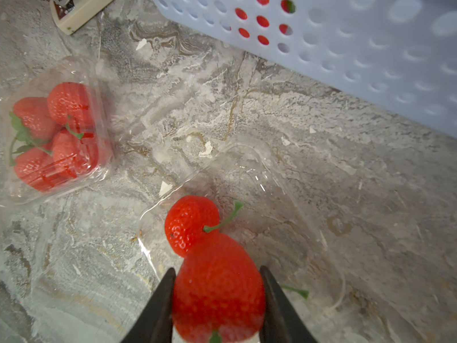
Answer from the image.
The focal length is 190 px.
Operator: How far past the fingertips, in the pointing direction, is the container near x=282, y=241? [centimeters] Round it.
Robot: To be level with the container near x=282, y=241, the gripper must still advance 4 cm.
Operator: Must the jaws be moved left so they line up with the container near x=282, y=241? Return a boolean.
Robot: False
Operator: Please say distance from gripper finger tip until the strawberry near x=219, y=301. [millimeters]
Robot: The straight-line distance between the gripper tips and the strawberry near x=219, y=301 is 29 mm.
